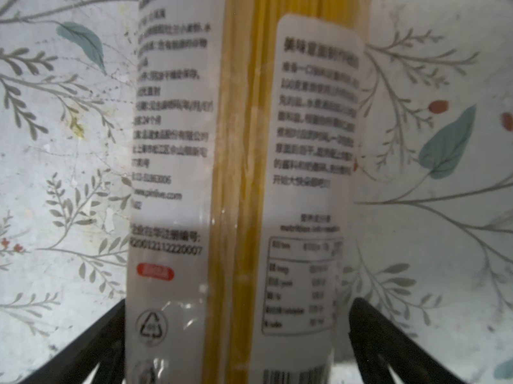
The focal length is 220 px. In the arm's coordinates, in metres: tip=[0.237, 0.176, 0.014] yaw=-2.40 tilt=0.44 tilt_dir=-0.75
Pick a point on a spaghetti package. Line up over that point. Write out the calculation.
Spaghetti package: pixel (239, 167)
Spot straight below the gripper: (241, 310)
Error right in the image ≈ 0.000 m
Error up in the image ≈ 0.057 m
Image right, in the arm's axes = (cos(yaw), sin(yaw)) = (cos(-2.40), sin(-2.40)) = (-0.737, -0.675)
Image up, in the arm's axes = (-sin(yaw), cos(yaw)) = (0.675, -0.737)
Move = error right × image right + error up × image up = 0.000 × (-0.737, -0.675) + 0.057 × (0.675, -0.737) = (0.038, -0.042) m
Target = tip + move = (0.237, 0.176) + (0.038, -0.042) = (0.275, 0.134) m
Length of the move = √(0.038² + (-0.042)²) = 0.057 m
Lined up already (within 0.02 m)? 0.057 ≥ 0.02, so no
